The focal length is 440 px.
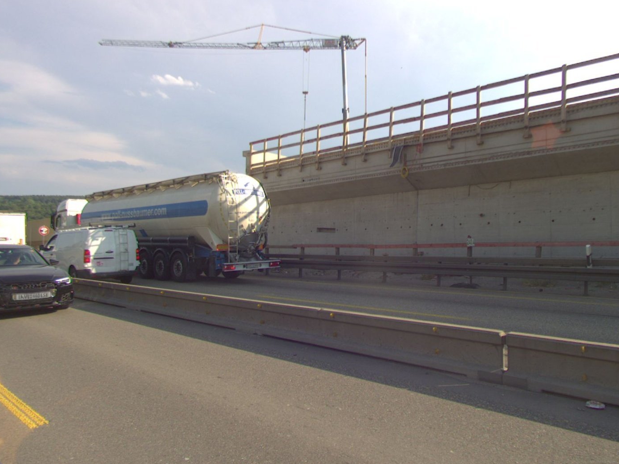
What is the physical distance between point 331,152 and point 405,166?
12.8 feet

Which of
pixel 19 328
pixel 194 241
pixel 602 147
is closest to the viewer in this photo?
pixel 19 328

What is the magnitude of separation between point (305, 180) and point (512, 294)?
12250mm

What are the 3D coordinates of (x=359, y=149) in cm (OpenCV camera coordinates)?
(217, -345, 1896)

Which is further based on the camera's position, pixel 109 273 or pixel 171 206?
pixel 171 206

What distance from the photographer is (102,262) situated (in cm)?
1402

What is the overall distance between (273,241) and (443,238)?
6.68m

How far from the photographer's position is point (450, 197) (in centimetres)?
1711

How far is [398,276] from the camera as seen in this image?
16537mm

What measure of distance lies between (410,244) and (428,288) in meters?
5.23

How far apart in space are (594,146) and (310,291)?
9.36m

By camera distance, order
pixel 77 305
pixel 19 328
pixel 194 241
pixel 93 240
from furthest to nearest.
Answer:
1. pixel 194 241
2. pixel 93 240
3. pixel 77 305
4. pixel 19 328

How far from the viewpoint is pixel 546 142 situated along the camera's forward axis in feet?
44.7

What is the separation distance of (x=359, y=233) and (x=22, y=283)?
44.4 ft

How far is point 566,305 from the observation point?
29.7ft

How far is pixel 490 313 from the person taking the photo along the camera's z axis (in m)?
8.26

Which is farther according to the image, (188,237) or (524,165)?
(188,237)

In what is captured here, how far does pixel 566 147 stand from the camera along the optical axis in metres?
13.3

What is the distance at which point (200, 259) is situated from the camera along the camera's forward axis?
15.8 meters

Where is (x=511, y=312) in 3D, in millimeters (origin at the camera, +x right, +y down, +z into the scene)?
(3898, 1518, 8348)

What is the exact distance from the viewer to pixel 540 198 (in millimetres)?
14766

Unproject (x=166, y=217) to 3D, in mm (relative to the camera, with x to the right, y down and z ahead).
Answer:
(-5211, -507, 16551)

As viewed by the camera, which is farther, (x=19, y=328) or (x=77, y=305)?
(x=77, y=305)
